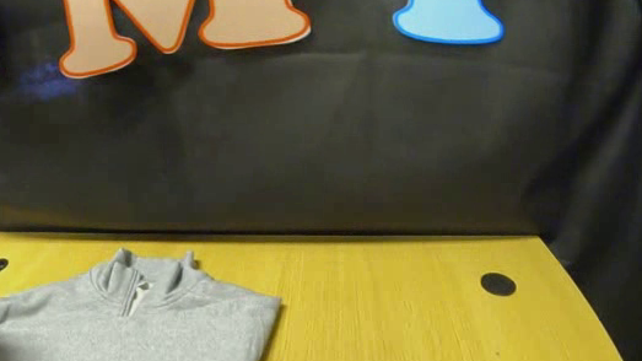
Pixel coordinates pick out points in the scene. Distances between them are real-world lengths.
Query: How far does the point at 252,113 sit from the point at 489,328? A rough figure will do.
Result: Roughly 46cm.
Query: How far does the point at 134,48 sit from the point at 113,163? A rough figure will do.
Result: Roughly 21cm.
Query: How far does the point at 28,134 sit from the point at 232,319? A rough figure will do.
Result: Roughly 49cm.
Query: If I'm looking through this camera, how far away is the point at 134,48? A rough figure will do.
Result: Roughly 51cm.
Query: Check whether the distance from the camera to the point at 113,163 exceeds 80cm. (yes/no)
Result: No.
